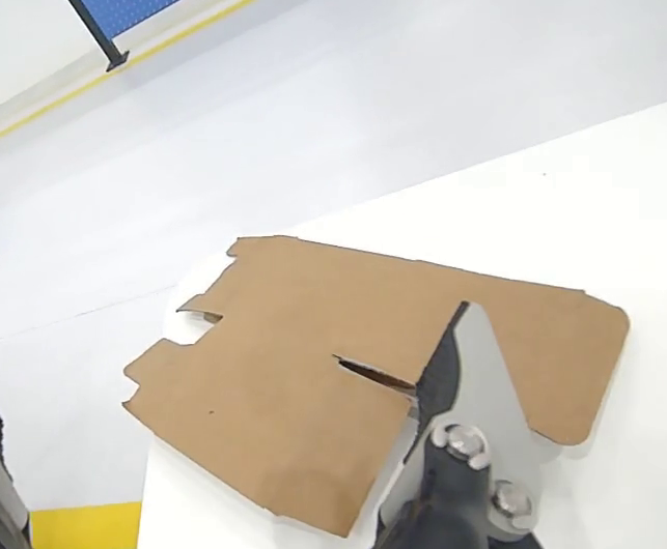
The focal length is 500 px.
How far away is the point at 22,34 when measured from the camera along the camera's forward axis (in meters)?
2.199

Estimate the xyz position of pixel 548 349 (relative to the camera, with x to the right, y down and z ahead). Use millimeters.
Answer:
(89, 32, 239)

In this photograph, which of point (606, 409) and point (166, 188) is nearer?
point (606, 409)

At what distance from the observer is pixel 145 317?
129.4 centimetres

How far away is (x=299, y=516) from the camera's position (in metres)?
0.217

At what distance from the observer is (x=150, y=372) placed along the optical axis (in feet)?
0.952

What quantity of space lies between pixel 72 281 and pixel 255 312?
1.427 m

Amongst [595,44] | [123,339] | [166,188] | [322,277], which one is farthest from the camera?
[166,188]

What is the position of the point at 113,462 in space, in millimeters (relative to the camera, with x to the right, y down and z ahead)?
(-493, 439, 1054)

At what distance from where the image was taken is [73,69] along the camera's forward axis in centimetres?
244.3

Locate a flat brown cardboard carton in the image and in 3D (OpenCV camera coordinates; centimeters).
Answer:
[373, 387], at (1.8, 5.3, 24.3)

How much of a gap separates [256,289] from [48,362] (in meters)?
1.279

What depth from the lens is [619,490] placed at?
8.22 inches

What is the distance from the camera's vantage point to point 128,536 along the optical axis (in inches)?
37.18

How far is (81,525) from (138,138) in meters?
1.447

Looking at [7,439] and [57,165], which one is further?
[57,165]

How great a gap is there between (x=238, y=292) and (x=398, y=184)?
1029mm

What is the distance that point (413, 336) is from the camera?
25.6 centimetres
